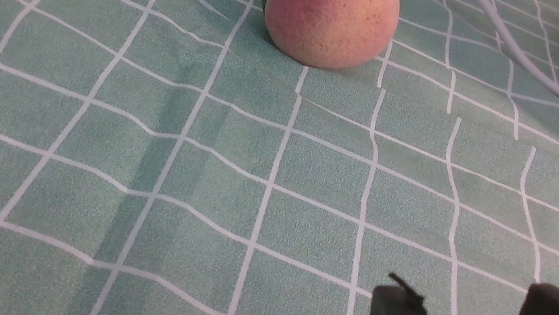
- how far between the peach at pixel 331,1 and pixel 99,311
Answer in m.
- 0.206 m
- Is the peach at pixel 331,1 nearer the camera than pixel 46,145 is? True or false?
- false
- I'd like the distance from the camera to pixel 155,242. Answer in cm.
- 23.1 cm
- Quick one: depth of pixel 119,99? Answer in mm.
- 276 mm
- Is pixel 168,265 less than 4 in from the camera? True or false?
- false
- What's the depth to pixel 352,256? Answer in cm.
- 27.4 cm
